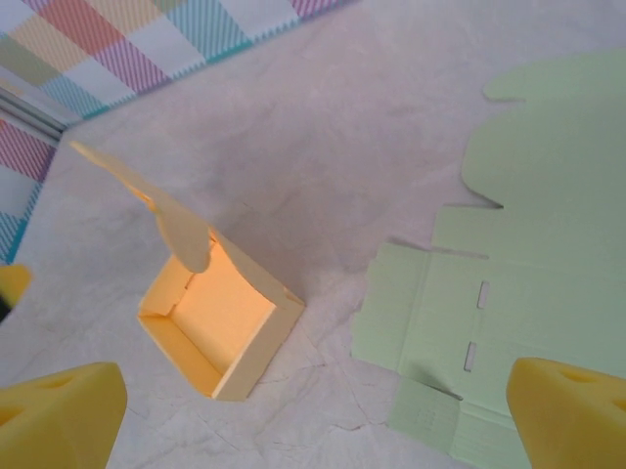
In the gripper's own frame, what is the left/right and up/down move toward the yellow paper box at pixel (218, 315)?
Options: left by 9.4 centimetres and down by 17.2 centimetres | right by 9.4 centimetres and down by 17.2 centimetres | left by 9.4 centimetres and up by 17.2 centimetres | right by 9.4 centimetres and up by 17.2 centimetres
left by 9.4 centimetres and down by 17.2 centimetres
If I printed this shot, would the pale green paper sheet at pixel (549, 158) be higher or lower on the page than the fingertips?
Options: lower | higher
higher
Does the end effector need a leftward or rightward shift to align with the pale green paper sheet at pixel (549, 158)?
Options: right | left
right
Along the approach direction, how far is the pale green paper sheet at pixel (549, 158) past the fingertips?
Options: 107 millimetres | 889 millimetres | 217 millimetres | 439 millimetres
217 millimetres
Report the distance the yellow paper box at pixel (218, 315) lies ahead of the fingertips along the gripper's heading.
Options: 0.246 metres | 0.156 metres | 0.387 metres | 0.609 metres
0.246 metres
